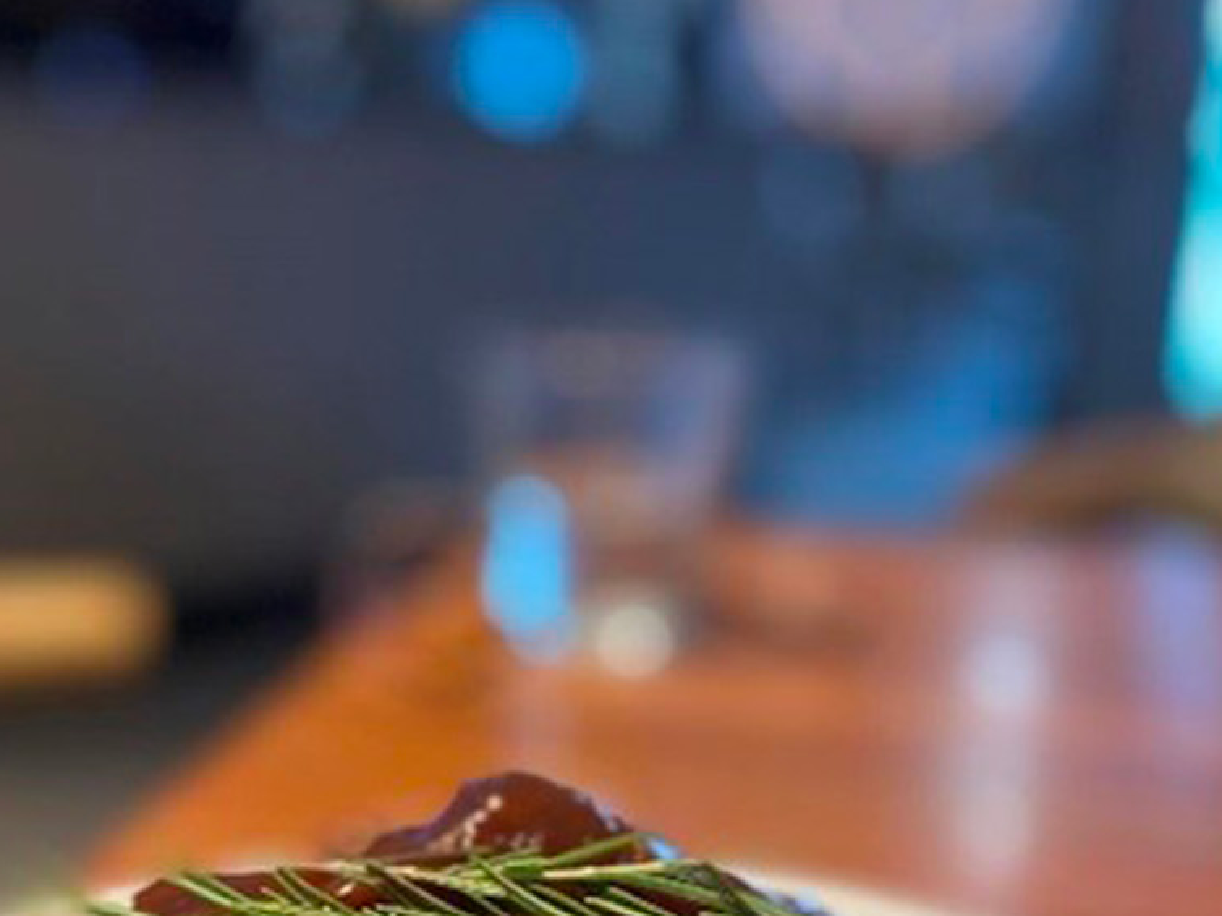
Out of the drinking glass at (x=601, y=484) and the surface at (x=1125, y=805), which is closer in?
The surface at (x=1125, y=805).

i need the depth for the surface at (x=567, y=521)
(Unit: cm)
Approximately 103.1 cm.

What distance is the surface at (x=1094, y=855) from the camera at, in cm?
Approximately 81.1 cm.

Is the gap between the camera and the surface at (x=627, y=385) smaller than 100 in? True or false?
True.

